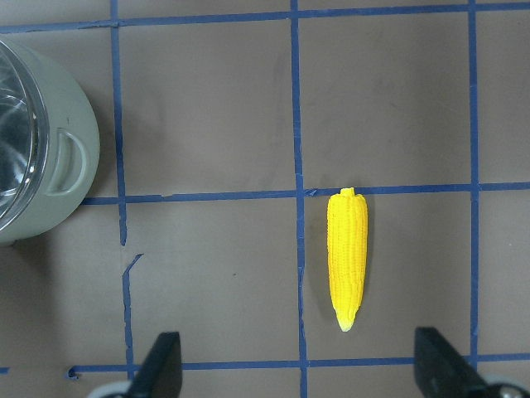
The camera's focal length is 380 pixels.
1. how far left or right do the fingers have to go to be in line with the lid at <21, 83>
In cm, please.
My estimate is 26.6 centimetres to the left.
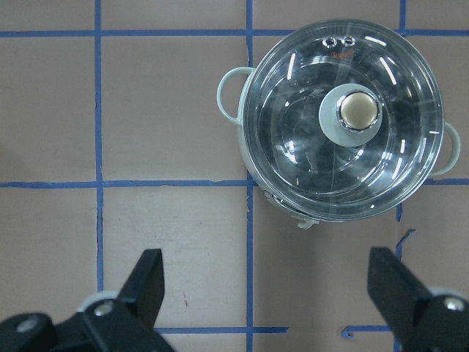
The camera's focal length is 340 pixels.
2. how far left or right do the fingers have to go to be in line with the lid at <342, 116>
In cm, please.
My estimate is 8.7 centimetres to the right.
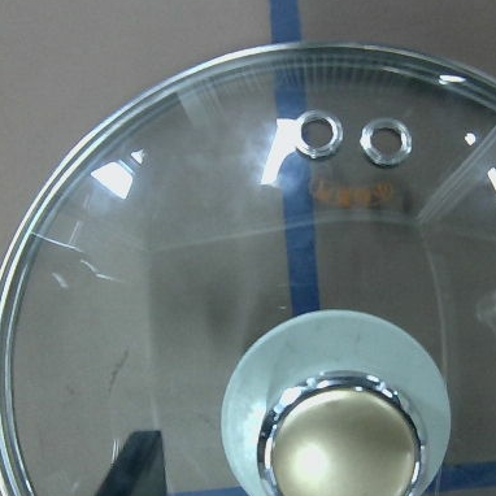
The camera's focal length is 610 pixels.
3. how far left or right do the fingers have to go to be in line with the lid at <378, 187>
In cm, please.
My estimate is 1.5 centimetres to the right.
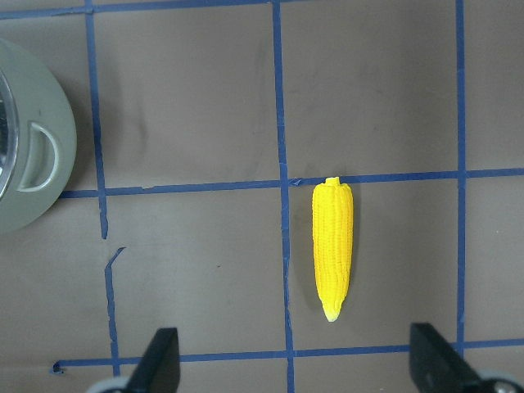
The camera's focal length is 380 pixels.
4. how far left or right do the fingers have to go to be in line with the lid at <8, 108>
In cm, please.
My estimate is 26.1 centimetres to the left.
